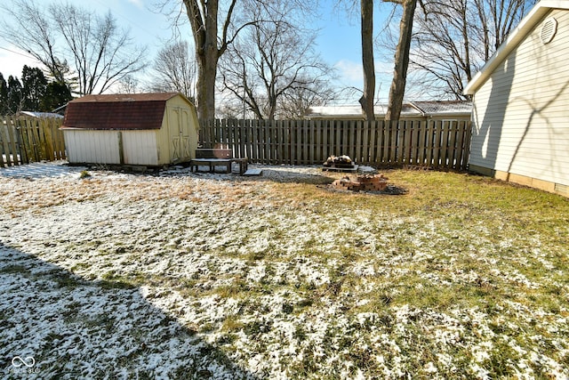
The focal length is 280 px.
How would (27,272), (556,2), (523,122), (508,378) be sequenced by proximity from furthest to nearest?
(523,122), (556,2), (27,272), (508,378)

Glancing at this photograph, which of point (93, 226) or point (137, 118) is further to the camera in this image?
point (137, 118)

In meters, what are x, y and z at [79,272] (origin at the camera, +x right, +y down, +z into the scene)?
(-2.04, 0.82, 2.80)

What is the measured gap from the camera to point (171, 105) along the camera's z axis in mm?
9469

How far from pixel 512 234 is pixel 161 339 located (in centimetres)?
439

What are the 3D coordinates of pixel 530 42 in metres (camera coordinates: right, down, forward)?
(6.19, -3.72, 7.06)

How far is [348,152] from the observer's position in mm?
11055

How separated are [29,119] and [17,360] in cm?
1234

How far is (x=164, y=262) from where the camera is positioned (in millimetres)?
3035

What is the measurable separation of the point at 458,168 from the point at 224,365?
10582 mm

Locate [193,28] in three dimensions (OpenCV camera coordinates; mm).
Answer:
(-3876, -6844, 11930)

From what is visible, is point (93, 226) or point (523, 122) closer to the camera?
point (93, 226)

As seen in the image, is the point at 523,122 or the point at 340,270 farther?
the point at 523,122

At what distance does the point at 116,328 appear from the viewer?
6.65 ft

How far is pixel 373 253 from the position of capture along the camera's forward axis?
3.25 m

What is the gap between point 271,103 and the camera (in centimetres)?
3212

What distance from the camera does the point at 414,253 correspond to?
3.23m

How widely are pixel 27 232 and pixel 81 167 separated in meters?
6.94

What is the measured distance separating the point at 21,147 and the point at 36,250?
9.69m

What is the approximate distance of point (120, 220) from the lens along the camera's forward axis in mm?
4395

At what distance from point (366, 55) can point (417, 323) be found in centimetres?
1171

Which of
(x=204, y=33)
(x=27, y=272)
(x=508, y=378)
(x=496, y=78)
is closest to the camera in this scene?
(x=508, y=378)

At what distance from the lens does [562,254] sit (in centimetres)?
316
